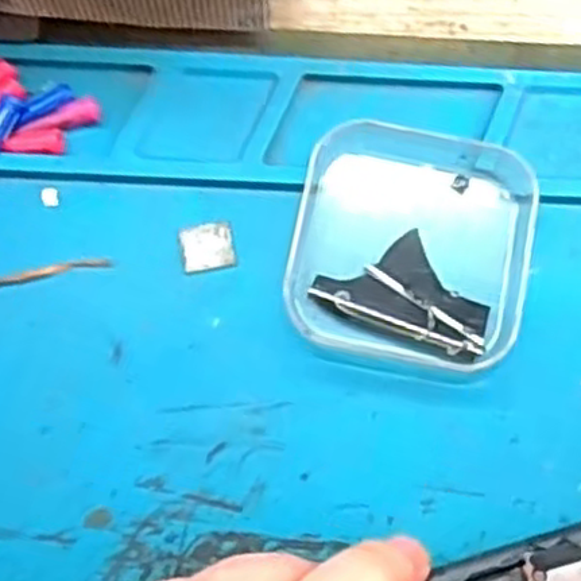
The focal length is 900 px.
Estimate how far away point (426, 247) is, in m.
0.240
